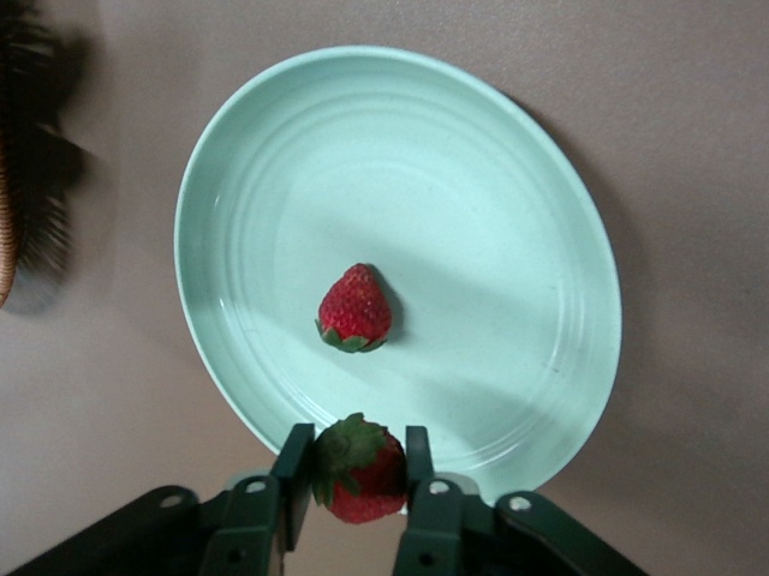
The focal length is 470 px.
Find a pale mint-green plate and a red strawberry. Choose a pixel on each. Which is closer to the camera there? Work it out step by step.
Pale mint-green plate: pixel (377, 156), depth ≈ 18.8 cm
Red strawberry: pixel (358, 459), depth ≈ 14.1 cm
Depths: 14.1 < 18.8
Closer: red strawberry
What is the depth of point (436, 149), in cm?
17.6
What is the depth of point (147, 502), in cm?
10.8
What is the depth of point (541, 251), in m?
0.171
